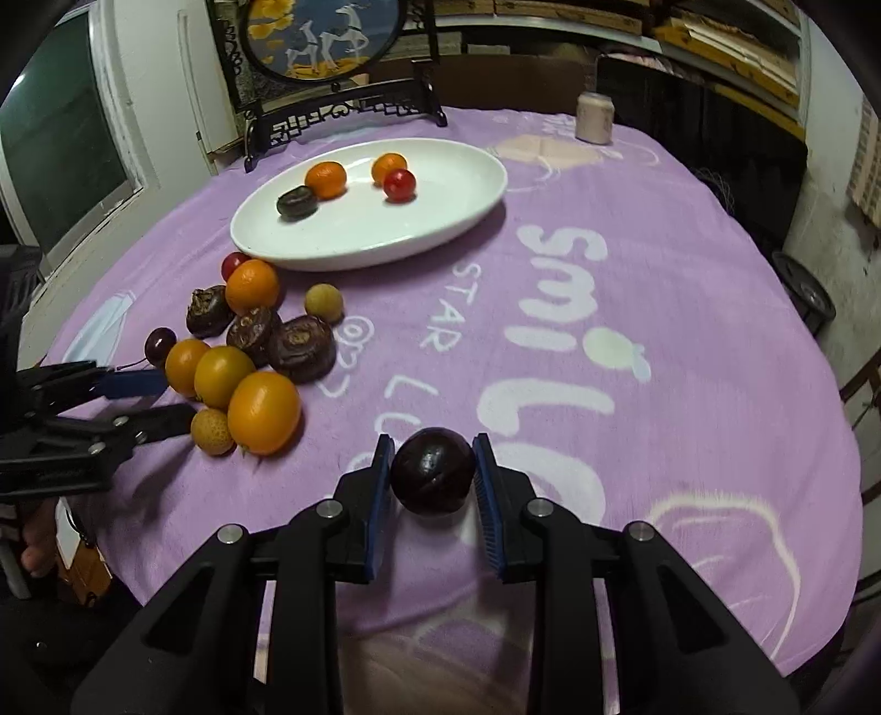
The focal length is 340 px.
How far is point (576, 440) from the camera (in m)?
0.143
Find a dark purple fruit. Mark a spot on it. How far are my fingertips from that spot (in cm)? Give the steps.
Where the fingertips would meet: pixel (439, 452), depth ≈ 12.9 cm
Dark purple fruit: pixel (432, 471), depth ≈ 10.1 cm
Forward = object depth - fingertip depth = 10.1 - 12.9 = -2.8 cm
Right of the fingertips ≈ -0.2 cm
Down from the fingertips ≈ -0.2 cm
Straight-line distance = √(forward² + right² + down²) = √((-2.8)² + (-0.2)² + (-0.2)²) = 2.8 cm
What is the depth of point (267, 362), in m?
0.177
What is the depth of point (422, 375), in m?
0.174
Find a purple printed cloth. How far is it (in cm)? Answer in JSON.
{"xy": [661, 330], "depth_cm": 17.6}
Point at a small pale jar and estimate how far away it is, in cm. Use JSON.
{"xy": [594, 119], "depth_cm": 40.0}
